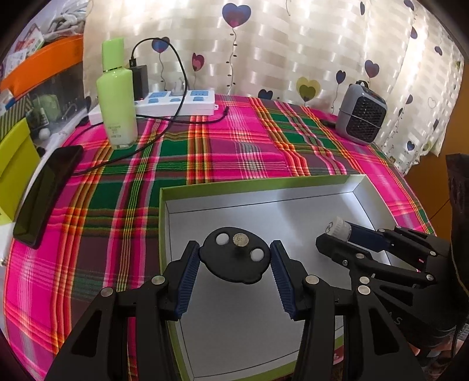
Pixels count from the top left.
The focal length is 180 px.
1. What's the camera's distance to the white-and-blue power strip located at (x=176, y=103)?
About 0.264 m.
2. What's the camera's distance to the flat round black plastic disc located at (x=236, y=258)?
About 0.104 m.
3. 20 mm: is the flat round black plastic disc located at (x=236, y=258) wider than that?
Yes.
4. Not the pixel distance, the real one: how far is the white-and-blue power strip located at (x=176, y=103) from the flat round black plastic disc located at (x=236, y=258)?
About 0.274 m.
